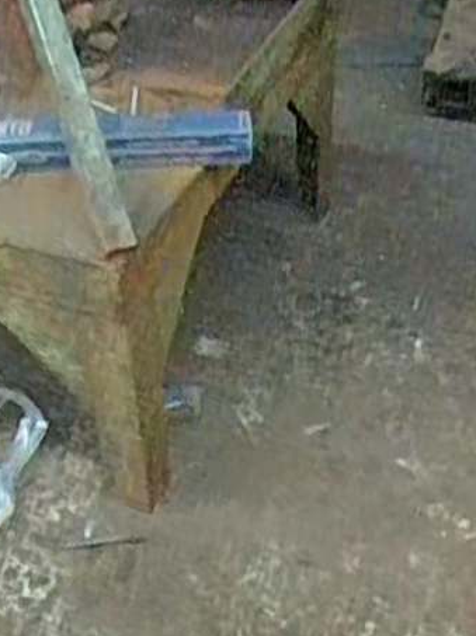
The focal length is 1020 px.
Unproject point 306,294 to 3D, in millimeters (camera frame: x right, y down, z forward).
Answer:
(85, -28, 1270)

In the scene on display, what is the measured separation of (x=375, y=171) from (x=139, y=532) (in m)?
0.701

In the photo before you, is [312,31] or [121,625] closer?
[121,625]

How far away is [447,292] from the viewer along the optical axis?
4.181 feet

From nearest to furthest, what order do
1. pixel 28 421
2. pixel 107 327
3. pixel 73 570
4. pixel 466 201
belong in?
pixel 107 327
pixel 73 570
pixel 28 421
pixel 466 201

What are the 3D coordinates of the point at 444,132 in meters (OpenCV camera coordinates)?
(0.308, -0.275, 1.569)

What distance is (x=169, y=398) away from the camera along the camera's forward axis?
3.611 feet

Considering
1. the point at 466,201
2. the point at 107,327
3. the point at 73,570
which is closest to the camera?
the point at 107,327

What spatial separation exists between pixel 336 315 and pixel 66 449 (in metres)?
0.371

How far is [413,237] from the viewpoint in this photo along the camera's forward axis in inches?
55.81

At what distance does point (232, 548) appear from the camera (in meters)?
0.988

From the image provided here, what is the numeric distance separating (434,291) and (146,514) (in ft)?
1.590

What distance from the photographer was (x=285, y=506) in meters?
1.021

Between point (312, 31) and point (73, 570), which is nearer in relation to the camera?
point (73, 570)

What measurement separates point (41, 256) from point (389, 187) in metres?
0.730

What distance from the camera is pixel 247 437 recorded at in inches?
43.67

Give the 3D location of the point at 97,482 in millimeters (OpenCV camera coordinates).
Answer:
(-151, 177, 1079)

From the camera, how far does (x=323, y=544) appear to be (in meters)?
0.990

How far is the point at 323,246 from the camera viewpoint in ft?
4.363

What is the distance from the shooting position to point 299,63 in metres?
1.239

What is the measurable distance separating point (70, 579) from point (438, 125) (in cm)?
93.7

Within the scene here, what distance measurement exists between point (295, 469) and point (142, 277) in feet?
1.037

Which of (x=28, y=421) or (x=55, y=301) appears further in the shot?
(x=28, y=421)
